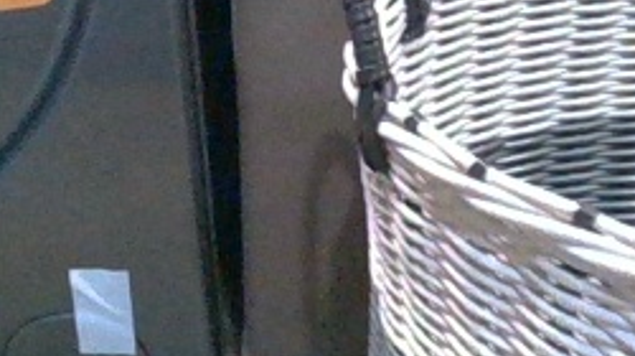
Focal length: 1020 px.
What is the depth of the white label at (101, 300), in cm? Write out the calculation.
Actual size ~ 5.5 cm
Endpoints: (99, 270), (107, 354)
Apparent size = sqrt((107 - 99)**2 + (354 - 270)**2) = 84 px
Depth = focal length * actual size / apparent size = 1020 * 5.5 / 84 = 66.8 cm
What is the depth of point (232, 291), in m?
0.65
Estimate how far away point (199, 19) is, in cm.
55.8
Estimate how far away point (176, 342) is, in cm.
63.1
